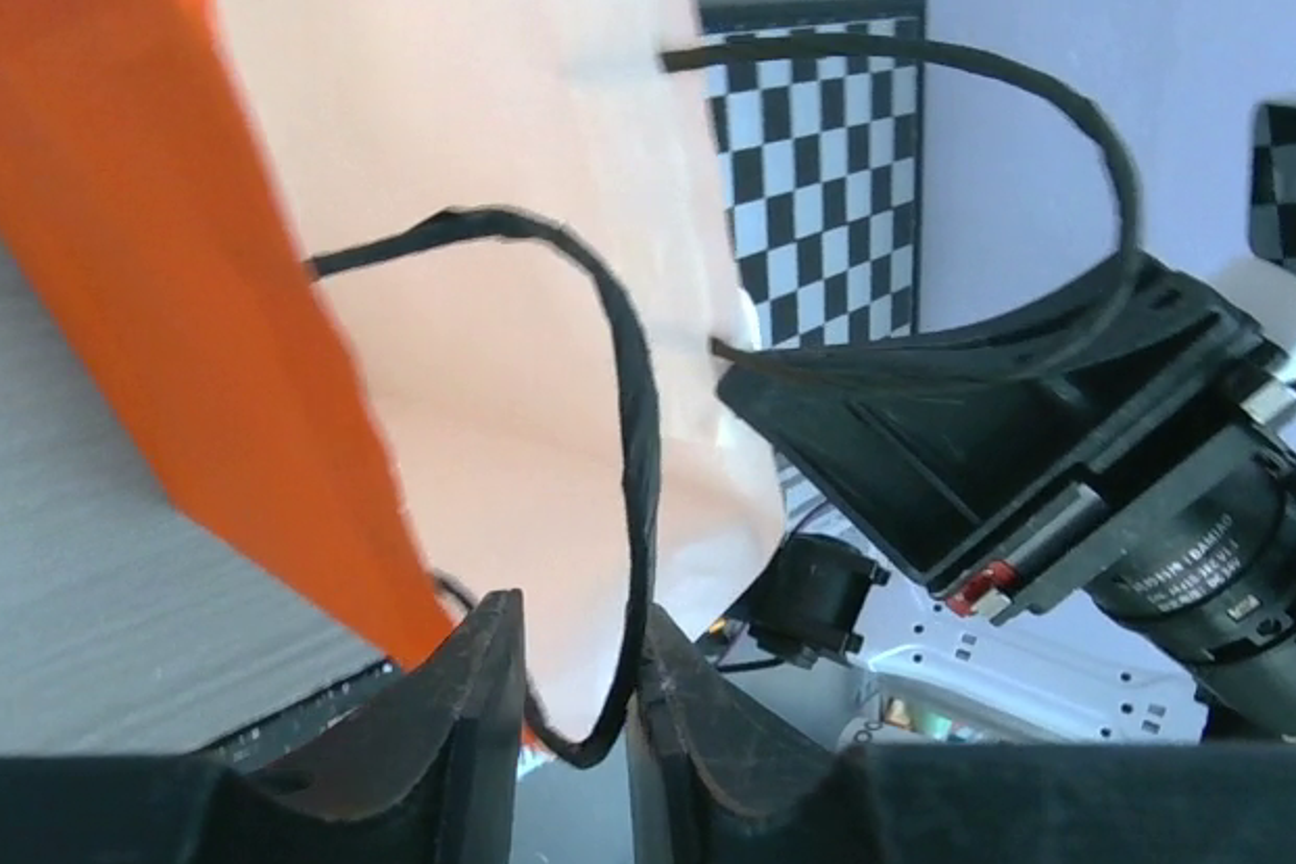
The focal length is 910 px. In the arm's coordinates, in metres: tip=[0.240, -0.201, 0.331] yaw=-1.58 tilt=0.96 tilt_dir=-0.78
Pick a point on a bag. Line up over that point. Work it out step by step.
Bag: pixel (195, 136)
Going straight down, the gripper lands at: (34, 409)
Gap right in the image ≈ -0.024 m (measured parallel to the ground, though from here the point appears right of the landing spot)
Gap up in the image ≈ 0.079 m
Image right, in the arm's axes = (cos(yaw), sin(yaw)) = (cos(-1.58), sin(-1.58)) = (-0.009, -1.000)
Image up, in the arm's axes = (-sin(yaw), cos(yaw)) = (1.000, -0.009)
Move = gap right × image right + gap up × image up = -0.024 × (-0.009, -1.000) + 0.079 × (1.000, -0.009) = (0.079, 0.023) m
New position = tip + move = (0.240, -0.201) + (0.079, 0.023) = (0.319, -0.178) m
Length of the move = √(0.079² + 0.023²) = 0.082 m
Lined up before moving (within 0.02 m)? 0.082 ≥ 0.02, so no
